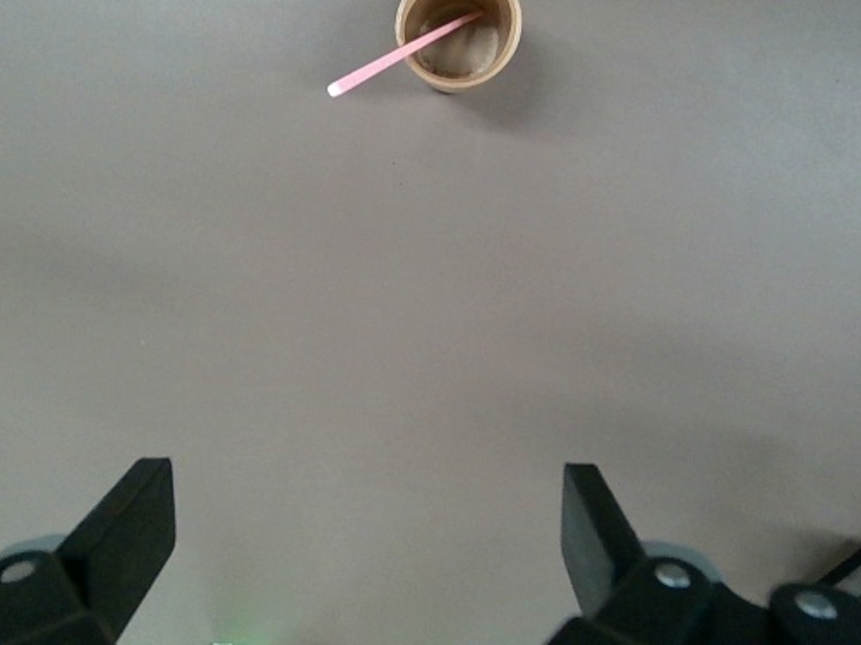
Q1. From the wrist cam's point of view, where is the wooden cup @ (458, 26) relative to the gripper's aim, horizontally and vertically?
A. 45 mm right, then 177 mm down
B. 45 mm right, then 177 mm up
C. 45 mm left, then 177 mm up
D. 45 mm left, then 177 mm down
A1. B.

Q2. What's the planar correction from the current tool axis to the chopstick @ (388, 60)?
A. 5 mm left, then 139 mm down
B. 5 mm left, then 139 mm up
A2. B.

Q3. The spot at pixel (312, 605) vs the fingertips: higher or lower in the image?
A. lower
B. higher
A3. A.

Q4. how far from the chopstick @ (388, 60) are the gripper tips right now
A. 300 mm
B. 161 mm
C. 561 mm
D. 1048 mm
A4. A.

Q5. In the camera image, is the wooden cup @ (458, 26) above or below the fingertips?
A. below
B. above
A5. B.

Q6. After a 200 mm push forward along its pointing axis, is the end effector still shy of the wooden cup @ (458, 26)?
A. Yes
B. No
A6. A.

